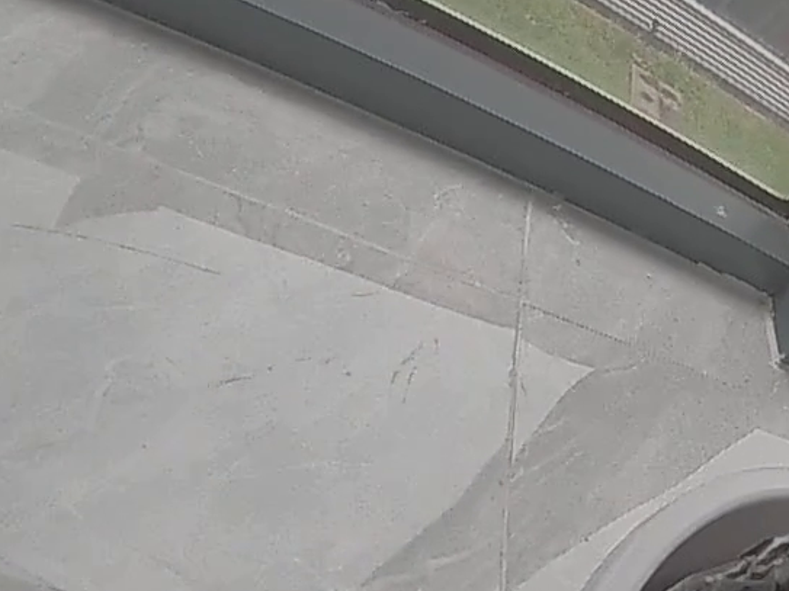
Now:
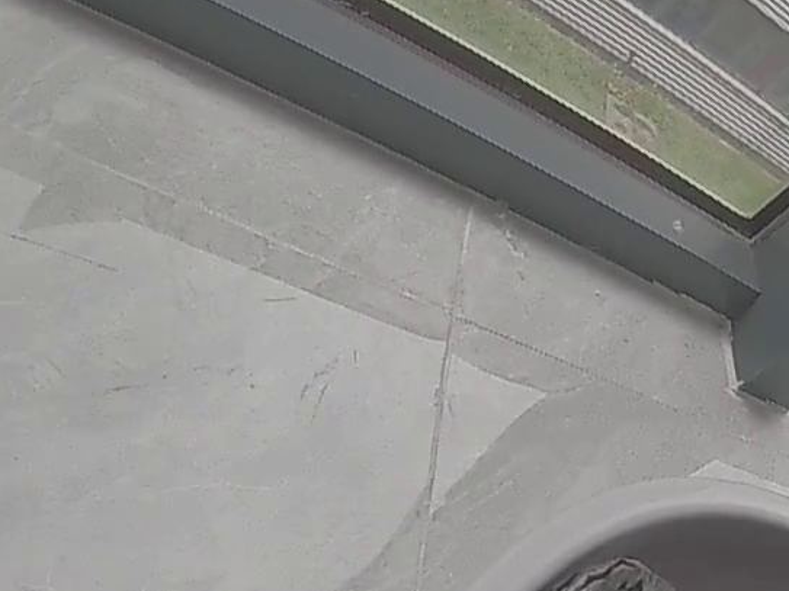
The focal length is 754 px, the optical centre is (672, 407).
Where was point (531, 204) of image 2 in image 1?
[584, 194]
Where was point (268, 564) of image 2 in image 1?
[373, 531]
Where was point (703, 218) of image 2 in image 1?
[744, 202]
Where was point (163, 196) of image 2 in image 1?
[253, 203]
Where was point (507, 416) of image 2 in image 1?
[572, 392]
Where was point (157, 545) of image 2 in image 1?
[275, 518]
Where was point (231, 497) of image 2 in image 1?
[337, 473]
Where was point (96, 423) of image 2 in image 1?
[213, 412]
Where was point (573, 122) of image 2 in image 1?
[620, 116]
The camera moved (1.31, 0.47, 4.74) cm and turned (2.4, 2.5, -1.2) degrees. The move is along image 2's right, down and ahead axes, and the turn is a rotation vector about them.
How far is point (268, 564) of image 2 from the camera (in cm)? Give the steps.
In image 1: (373, 531)
Lens distortion: too large to triangulate
Estimated depth ≈ 32.9 cm
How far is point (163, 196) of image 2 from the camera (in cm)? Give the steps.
In image 1: (253, 203)
Lens distortion: too large to triangulate
Estimated depth ≈ 37.3 cm
